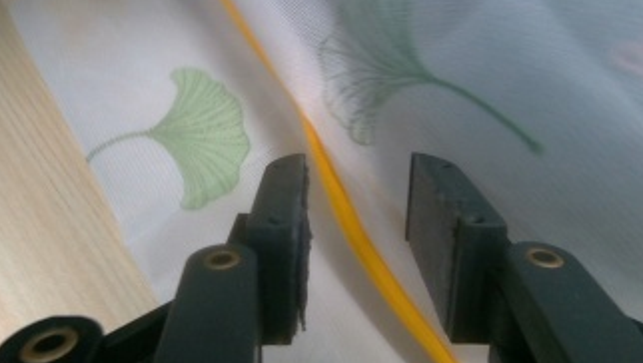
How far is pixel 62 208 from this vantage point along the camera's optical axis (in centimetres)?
14.8

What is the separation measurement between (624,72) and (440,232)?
1.93 inches

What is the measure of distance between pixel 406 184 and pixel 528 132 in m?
0.029

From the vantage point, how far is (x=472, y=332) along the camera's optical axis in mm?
78

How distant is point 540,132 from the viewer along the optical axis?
9.4cm

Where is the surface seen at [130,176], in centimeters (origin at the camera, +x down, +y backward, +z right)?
(-0.2, -15.1, -6.7)

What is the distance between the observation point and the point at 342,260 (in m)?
0.144

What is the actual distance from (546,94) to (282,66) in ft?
0.233

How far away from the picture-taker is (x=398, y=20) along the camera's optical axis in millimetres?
101

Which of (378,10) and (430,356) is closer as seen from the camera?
(378,10)

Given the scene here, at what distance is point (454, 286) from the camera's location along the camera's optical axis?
76 millimetres

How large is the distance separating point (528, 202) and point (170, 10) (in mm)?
152

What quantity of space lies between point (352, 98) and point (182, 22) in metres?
0.095

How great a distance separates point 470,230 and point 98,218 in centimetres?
12.5

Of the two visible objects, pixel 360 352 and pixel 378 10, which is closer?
pixel 378 10

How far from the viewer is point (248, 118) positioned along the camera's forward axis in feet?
0.525

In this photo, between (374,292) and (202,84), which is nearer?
(374,292)

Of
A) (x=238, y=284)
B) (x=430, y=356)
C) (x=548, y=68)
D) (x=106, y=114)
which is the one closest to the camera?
(x=238, y=284)

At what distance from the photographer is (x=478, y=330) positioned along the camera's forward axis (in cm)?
7.8

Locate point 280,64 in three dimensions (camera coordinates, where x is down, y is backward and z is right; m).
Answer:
(-0.035, -0.128, -0.012)

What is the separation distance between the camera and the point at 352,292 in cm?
14.2

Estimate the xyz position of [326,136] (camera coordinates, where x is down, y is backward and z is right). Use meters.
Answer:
(-0.014, -0.130, 0.002)

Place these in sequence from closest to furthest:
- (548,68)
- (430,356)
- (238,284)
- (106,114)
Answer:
1. (238,284)
2. (548,68)
3. (430,356)
4. (106,114)
